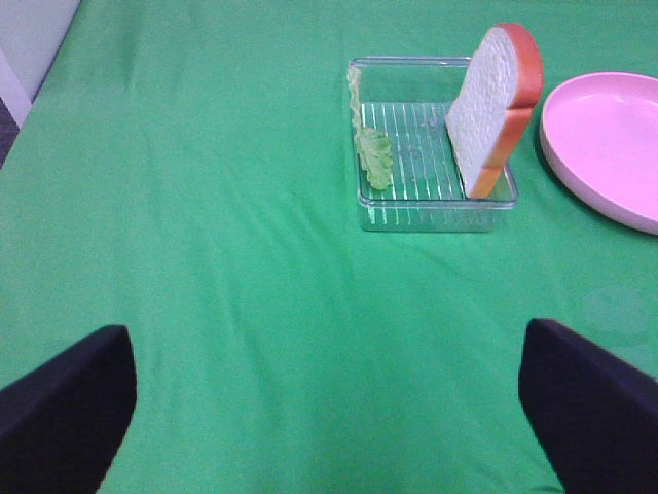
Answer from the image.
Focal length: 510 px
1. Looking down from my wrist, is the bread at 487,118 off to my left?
Nope.
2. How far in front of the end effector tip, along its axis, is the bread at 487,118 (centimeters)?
33.3 centimeters.
